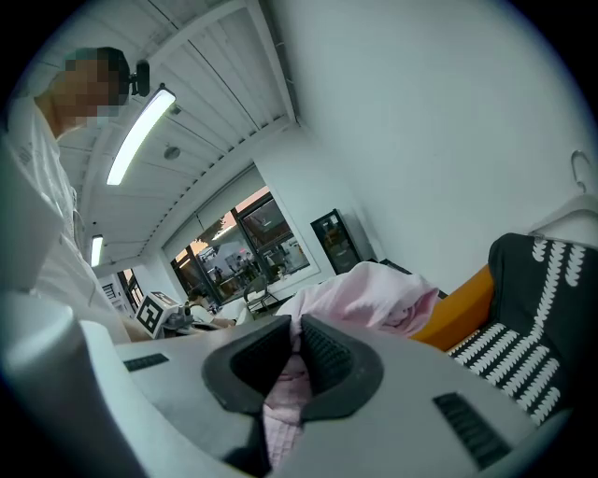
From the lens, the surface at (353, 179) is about 151 cm away.
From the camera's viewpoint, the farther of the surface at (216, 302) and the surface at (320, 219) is the surface at (216, 302).
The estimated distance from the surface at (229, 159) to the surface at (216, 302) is 286 cm.
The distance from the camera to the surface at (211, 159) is 187 cm.
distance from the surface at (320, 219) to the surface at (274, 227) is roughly 100 cm
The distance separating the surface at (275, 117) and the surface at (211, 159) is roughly 121 cm.
